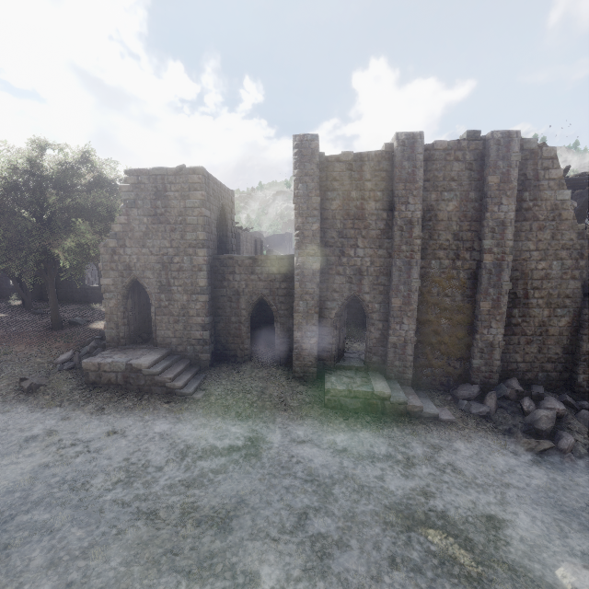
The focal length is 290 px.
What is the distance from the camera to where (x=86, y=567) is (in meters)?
7.43

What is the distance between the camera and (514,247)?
14.5 metres

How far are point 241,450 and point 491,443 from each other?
10548 millimetres

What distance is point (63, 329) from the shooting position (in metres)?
20.0

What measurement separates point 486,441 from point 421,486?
435 cm

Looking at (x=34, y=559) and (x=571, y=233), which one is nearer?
(x=34, y=559)

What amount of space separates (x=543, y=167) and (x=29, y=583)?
23306mm

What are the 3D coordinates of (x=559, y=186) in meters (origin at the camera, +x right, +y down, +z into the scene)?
(12.58, -5.14, 14.00)

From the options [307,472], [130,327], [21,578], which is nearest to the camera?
[21,578]

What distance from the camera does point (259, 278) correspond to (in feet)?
55.4

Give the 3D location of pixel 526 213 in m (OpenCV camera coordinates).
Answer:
(11.27, -3.95, 14.28)

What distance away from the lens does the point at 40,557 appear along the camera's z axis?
24.9ft

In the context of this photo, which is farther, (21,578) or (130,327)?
(130,327)

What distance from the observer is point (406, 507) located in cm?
959

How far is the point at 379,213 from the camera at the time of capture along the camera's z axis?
1498cm

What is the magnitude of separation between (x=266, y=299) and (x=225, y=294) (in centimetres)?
239

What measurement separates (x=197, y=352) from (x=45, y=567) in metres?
9.84

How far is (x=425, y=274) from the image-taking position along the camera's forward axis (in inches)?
595

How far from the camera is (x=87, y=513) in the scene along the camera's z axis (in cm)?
884

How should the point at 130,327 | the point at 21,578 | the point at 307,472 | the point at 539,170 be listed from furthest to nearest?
the point at 130,327 → the point at 539,170 → the point at 307,472 → the point at 21,578

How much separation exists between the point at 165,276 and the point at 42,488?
388 inches

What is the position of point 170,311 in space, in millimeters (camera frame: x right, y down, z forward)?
(-6869, 945, 16344)
